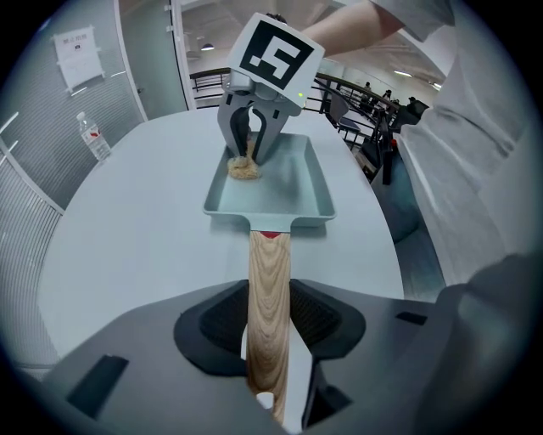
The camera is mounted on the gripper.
Relative to the camera, point (x=293, y=274) sits at a depth of 14.3 cm.
Of the two, point (x=320, y=124) and point (x=284, y=286), the one nearest the camera is point (x=284, y=286).
Point (x=173, y=204) appears at a camera distance of 17.9 cm.
